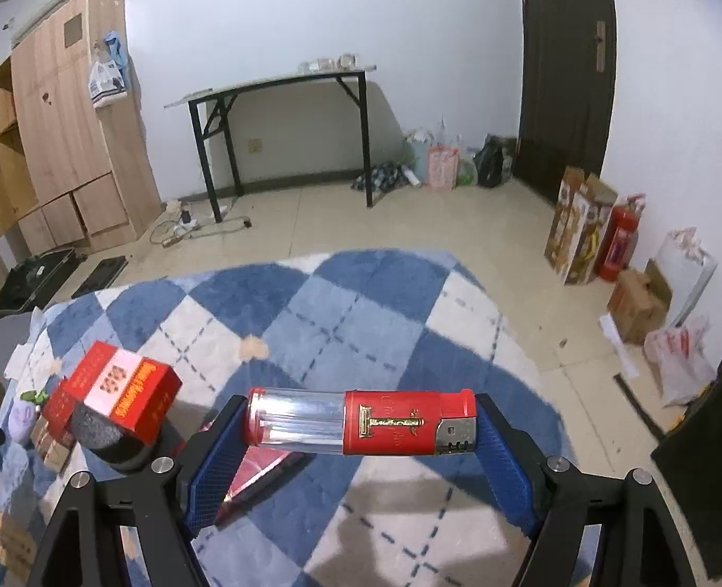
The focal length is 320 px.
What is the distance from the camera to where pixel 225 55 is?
1.384m

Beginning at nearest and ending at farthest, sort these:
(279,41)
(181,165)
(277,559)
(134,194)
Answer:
(277,559) → (279,41) → (134,194) → (181,165)

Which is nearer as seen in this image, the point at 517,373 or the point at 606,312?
the point at 517,373

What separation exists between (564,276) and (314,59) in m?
1.687

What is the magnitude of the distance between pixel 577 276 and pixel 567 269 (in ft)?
0.189

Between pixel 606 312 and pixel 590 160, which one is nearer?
pixel 606 312

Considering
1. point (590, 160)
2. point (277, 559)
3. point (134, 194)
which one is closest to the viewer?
point (277, 559)

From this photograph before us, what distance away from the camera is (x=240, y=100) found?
1.572 meters

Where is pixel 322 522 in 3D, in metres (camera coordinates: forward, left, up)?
(0.165, 0.024, -0.142)

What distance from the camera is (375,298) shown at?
1.004 feet

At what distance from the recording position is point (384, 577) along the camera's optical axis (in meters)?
0.135

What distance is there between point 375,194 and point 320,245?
593 mm

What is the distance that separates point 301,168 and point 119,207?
115.7 cm

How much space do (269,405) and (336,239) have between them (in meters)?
1.323

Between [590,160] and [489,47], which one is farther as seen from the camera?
[489,47]

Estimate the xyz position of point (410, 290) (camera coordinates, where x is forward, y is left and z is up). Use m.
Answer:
(0.313, -0.048, 0.003)

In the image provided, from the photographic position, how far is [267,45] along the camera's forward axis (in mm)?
1392

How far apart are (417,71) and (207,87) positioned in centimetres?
124.1

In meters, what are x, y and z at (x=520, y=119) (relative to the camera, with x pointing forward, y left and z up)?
(1.755, -1.056, 1.177)

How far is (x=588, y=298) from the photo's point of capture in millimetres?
1014

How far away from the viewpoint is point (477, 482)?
173mm

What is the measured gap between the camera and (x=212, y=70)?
1.430 m

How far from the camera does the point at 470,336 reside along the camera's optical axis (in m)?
0.264
